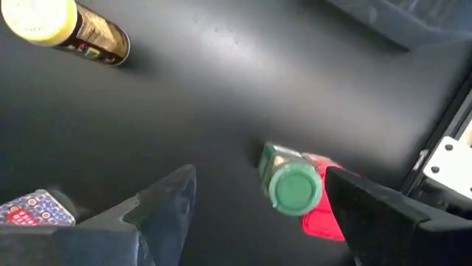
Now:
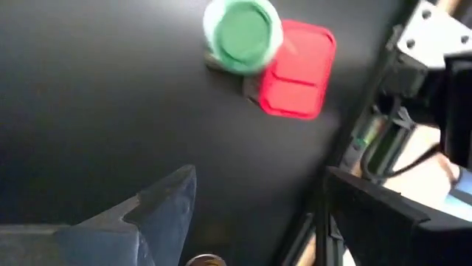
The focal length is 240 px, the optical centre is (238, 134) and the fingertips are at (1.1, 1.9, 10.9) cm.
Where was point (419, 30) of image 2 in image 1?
[443, 159]
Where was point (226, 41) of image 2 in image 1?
[282, 195]
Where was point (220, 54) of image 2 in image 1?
[277, 203]
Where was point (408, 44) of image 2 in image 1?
[433, 170]
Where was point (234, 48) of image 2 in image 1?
[287, 200]
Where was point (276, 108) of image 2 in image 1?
[313, 230]
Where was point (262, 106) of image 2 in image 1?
[302, 228]
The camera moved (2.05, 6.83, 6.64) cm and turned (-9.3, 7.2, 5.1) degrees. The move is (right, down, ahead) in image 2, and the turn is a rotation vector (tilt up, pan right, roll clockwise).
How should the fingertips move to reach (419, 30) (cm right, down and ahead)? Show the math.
Match in image 1: (443, 159)
Lens distortion: small
Corrected for the turn = (443, 159) rotated by (9.3, -7.2, -5.1) degrees = (396, 104)
Shift in y = 104 − 30 = 74 px
Pixels from centre = 104 − 134 = -30 px
Depth = (focal length × move down − pixels from centre × move ahead) / shift = (240 × 6.83 − (-30) × 6.64) / 74 = (1639.2 − (-199.2)) / 74 = 1838.4 / 74 = 24.8 cm
Right of the camera ≈ 18.9 cm
Down from the camera ≈ -10.9 cm
From the fingertips = (right, down, depth) − fingertips = (18.9, -10.9, 24.8) − (1.1, 1.9, 10.9) = (17.8, -12.8, 13.9) cm
Between the fingers? no
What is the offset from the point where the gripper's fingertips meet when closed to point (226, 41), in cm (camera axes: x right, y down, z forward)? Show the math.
Match in image 1: (282, 195)
Lens distortion: small
Corrected for the turn = (282, 195) rotated by (9.3, -7.2, -5.1) degrees = (254, 152)
Shift in y = 152 − 41 = 111 px
Pixels from centre = 152 − 134 = 18 px
Depth = (focal length × move down − pixels from centre × move ahead) / shift = (240 × 6.83 − 18 × 6.64) / 111 = (1639.2 − 119.52) / 111 = 1519.68 / 111 = 13.7 cm
Right of the camera = (x − centre x) × depth / focal length = (226 − 238) × 13.7 / 240 = -0.7 cm
Down from the camera = (y − centre y) × depth / focal length = (41 − 134) × 13.7 / 240 = -5.3 cm
From the fingertips = (right, down, depth) − fingertips = (-0.7, -5.3, 13.7) − (1.1, 1.9, 10.9) = (-1.8, -7.2, 2.8) cm
Between the fingers? no
